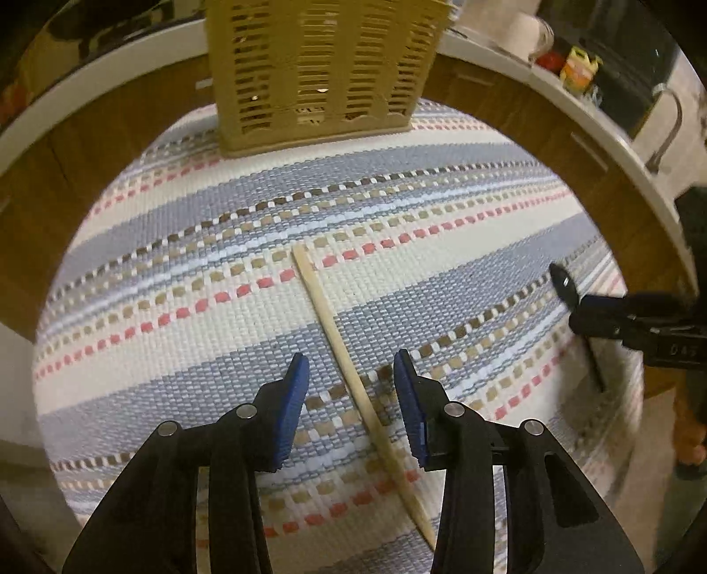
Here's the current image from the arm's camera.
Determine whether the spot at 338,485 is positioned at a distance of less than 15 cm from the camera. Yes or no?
yes
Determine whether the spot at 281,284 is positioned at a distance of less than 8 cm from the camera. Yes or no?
no
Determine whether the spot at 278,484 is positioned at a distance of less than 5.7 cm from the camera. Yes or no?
no
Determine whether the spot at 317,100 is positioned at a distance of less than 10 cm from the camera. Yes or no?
no
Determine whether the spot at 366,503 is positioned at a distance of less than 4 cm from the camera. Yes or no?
no
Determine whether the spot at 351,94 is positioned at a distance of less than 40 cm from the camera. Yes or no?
yes
